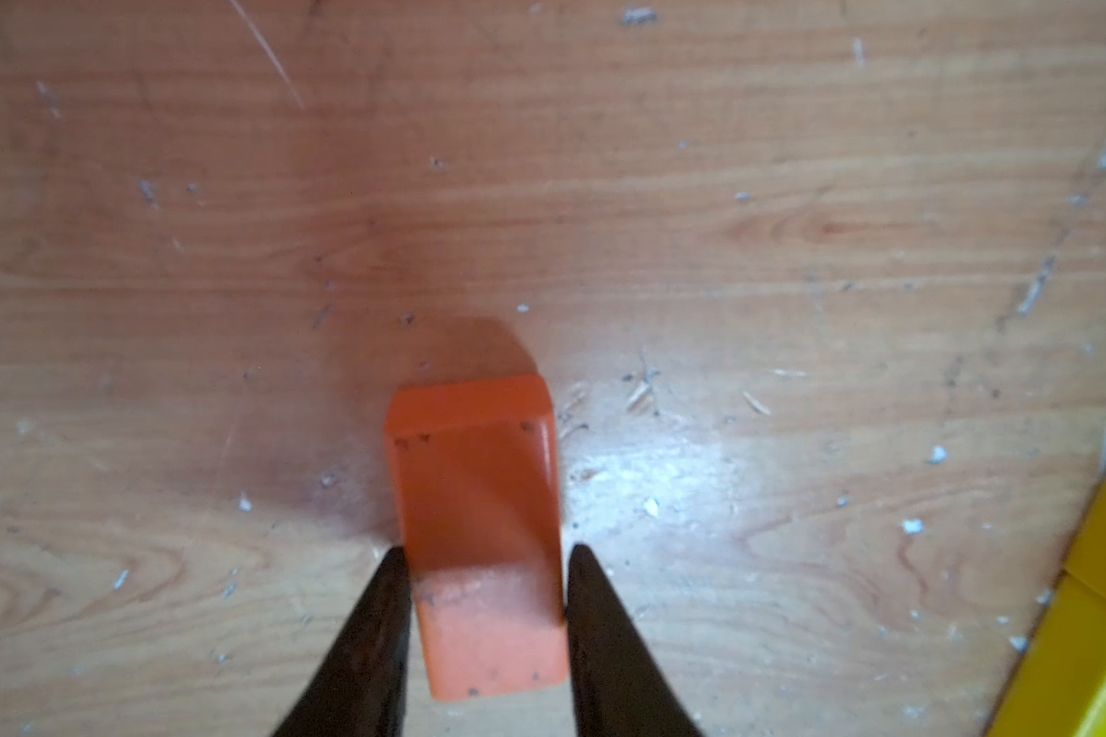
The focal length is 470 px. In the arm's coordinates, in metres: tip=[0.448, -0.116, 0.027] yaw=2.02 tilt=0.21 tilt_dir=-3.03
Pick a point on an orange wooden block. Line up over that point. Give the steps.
Orange wooden block: at (474, 480)
Where the gripper would land: (489, 569)
Gap right in the picture ≈ -0.003 m
Gap up in the picture ≈ 0.025 m
Picture right, in the arm's axes = (cos(yaw), sin(yaw)) = (cos(2.02), sin(2.02)) = (-0.434, 0.901)
Picture up, in the arm's axes = (-sin(yaw), cos(yaw)) = (-0.901, -0.434)
Move = gap right · picture right + gap up · picture up = -0.003 · (-0.434, 0.901) + 0.025 · (-0.901, -0.434) = (-0.021, -0.014) m
New position = tip + move = (0.448, -0.116) + (-0.021, -0.014) = (0.427, -0.130) m
Distance to move = √((-0.021)² + (-0.014)²) = 0.025 m
Already lined up (within 0.02 m)? 0.025 ≥ 0.02, so no
